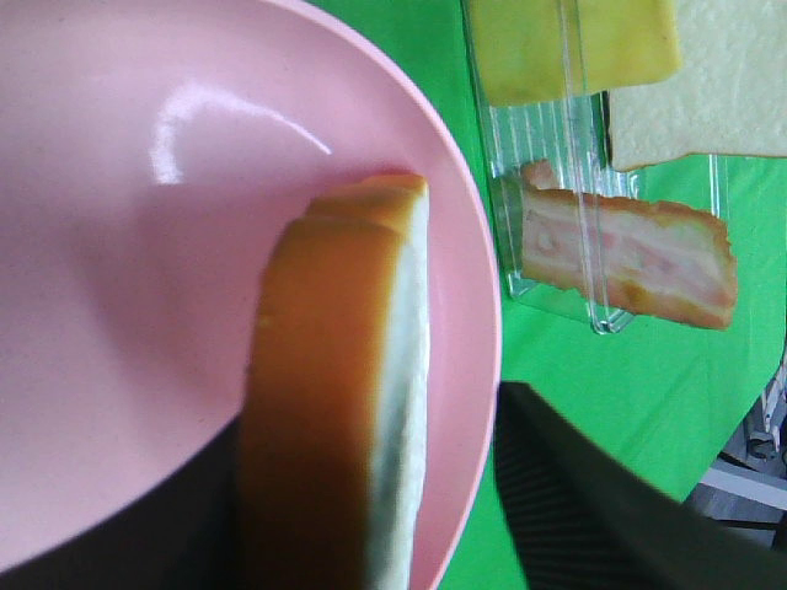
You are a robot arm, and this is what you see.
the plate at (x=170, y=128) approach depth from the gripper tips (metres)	0.050
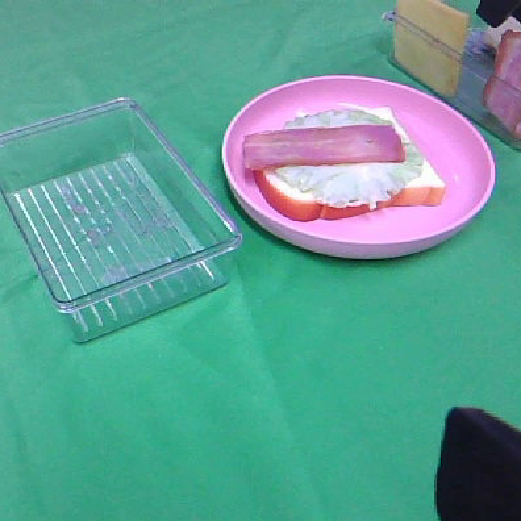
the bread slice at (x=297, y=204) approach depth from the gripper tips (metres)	0.385
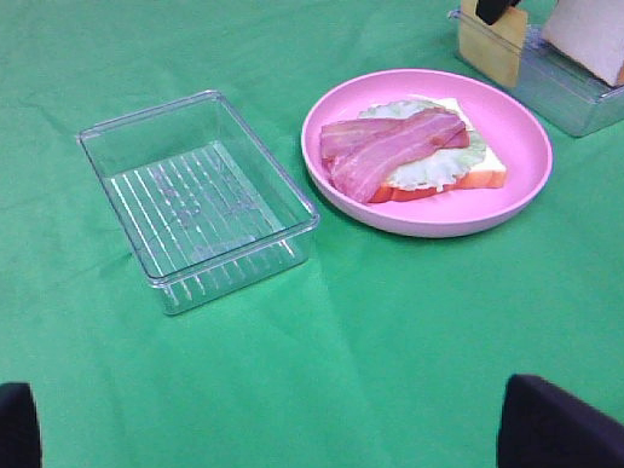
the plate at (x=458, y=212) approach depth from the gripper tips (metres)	0.374
